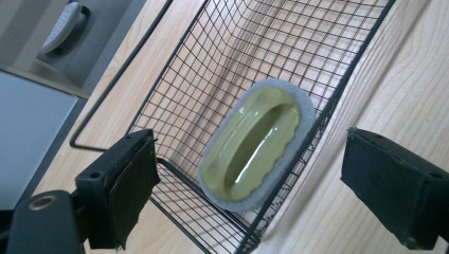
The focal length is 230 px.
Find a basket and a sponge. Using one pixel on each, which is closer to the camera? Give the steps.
Basket: at (297, 41), depth ≈ 25.1 cm
Sponge: at (256, 140), depth ≈ 19.9 cm
Comparison: 19.9 < 25.1
Closer: sponge
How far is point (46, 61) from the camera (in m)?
1.56
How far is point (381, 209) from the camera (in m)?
0.08
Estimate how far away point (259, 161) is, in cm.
20.2
